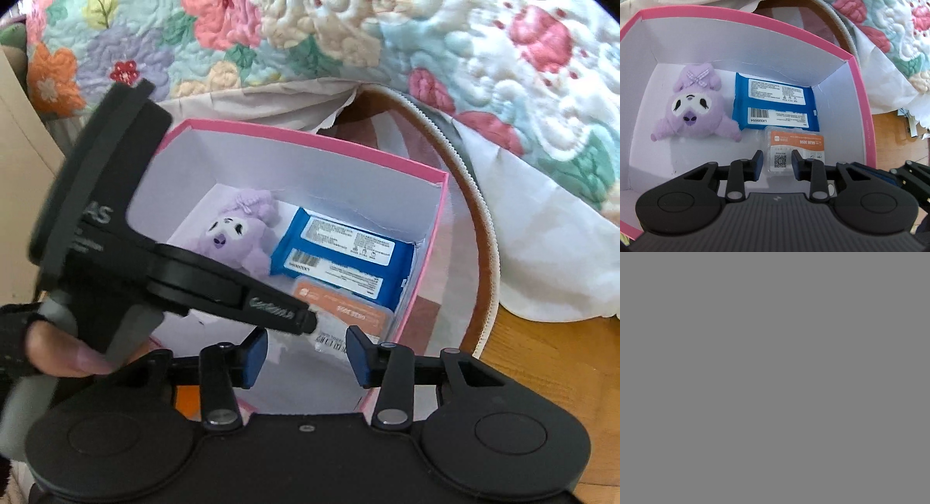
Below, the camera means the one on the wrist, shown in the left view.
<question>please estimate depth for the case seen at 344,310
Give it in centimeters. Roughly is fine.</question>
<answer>23</answer>
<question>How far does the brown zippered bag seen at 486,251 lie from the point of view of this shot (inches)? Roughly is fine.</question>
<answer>8</answer>
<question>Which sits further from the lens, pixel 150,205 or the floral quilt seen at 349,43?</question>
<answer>pixel 150,205</answer>
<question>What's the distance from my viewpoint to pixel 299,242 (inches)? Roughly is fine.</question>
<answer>11</answer>
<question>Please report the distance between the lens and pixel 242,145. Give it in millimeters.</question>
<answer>276</answer>
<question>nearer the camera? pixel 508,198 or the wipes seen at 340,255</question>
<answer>pixel 508,198</answer>
